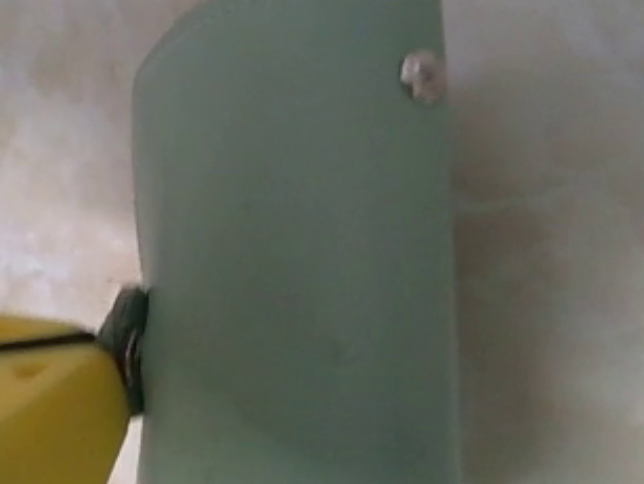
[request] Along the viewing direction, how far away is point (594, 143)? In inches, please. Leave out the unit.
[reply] 5.1
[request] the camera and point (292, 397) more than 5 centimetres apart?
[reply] yes
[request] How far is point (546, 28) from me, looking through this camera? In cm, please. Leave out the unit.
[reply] 13.5
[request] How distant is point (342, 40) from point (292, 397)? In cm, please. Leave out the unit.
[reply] 4.6
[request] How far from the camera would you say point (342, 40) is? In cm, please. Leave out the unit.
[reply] 10.5
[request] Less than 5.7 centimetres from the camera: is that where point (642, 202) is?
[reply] no
